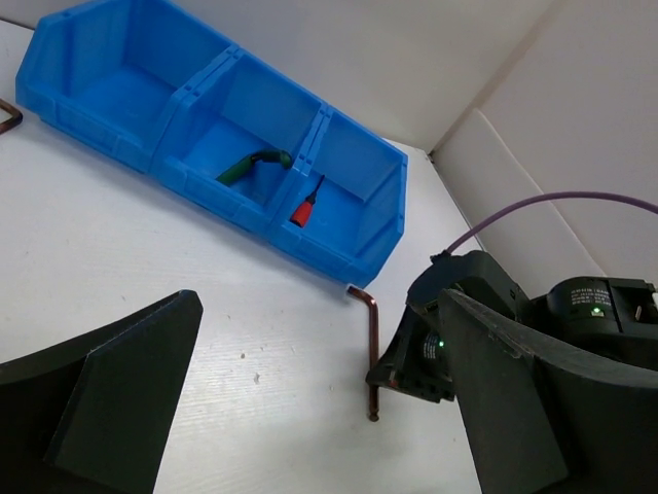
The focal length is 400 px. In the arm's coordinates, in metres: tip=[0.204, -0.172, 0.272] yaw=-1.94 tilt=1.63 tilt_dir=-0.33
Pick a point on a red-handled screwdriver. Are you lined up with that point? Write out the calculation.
Red-handled screwdriver: at (300, 216)
Spot straight below the gripper: (161, 474)
Gap right in the image ≈ 0.094 m
Gap up in the image ≈ 0.338 m
Image right, in the arm's axes = (cos(yaw), sin(yaw)) = (cos(-1.94), sin(-1.94)) = (-0.361, -0.933)
Image up, in the arm's axes = (-sin(yaw), cos(yaw)) = (0.933, -0.361)
Move = gap right * image right + gap up * image up = 0.094 * (-0.361, -0.933) + 0.338 * (0.933, -0.361) = (0.281, -0.210) m
Goal = tip + move = (0.204, -0.172) + (0.281, -0.210) = (0.485, -0.382) m
Length of the move = sqrt(0.281^2 + (-0.210)^2) = 0.351 m
Lined up (within 0.02 m)? 0.351 >= 0.02, so no
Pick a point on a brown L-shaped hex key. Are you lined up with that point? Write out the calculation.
Brown L-shaped hex key: at (373, 313)
Spot straight below the gripper: (161, 474)
Gap right in the image ≈ 0.222 m
Gap up in the image ≈ 0.229 m
Image right, in the arm's axes = (cos(yaw), sin(yaw)) = (cos(-1.94), sin(-1.94)) = (-0.361, -0.933)
Image up, in the arm's axes = (-sin(yaw), cos(yaw)) = (0.933, -0.361)
Move = gap right * image right + gap up * image up = 0.222 * (-0.361, -0.933) + 0.229 * (0.933, -0.361) = (0.134, -0.290) m
Goal = tip + move = (0.204, -0.172) + (0.134, -0.290) = (0.338, -0.462) m
Length of the move = sqrt(0.134^2 + (-0.290)^2) = 0.319 m
Lined up (within 0.02 m)? 0.319 >= 0.02, so no
